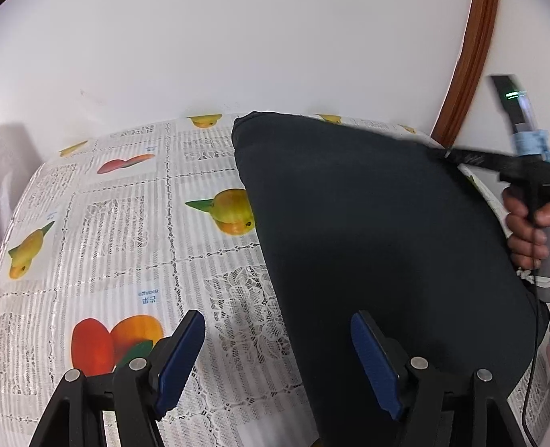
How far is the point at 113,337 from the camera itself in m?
0.14

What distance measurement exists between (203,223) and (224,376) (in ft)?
0.47

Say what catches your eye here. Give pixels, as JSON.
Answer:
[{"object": "lace tablecloth", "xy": [121, 220]}, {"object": "dark garment", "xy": [382, 232]}]

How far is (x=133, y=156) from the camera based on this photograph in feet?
1.03

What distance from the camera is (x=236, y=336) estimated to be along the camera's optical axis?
16.3 centimetres

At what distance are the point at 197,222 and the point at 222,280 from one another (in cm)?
7.2

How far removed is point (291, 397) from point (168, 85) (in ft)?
1.54

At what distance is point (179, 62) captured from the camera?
13.31 inches

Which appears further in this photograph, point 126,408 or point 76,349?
point 76,349

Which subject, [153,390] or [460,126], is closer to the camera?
[153,390]

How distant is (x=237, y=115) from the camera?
44.1 centimetres

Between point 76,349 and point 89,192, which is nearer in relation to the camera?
point 76,349

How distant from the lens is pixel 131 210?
0.785 feet

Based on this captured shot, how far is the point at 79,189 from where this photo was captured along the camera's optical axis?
0.840 ft

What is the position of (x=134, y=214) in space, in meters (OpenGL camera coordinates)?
(-0.151, 0.013, -0.236)

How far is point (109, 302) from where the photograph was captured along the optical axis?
0.16 metres

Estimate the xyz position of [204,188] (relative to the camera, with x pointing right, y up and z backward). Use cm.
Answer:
(-8.0, 4.0, -27.3)

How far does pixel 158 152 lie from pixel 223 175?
12.3 cm
